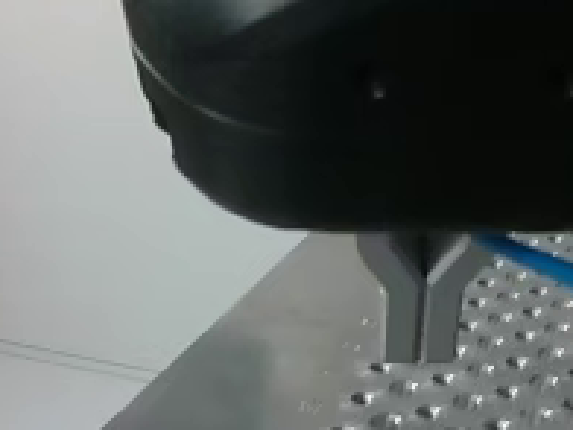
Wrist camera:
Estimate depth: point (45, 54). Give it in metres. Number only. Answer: 1.401
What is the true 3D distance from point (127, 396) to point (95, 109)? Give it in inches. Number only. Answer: 18.9
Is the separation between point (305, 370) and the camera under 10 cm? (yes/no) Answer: No.
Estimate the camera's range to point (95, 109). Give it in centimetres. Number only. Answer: 139.9
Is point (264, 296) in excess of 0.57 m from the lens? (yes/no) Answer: No.
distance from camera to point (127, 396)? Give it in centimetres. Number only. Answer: 151.2
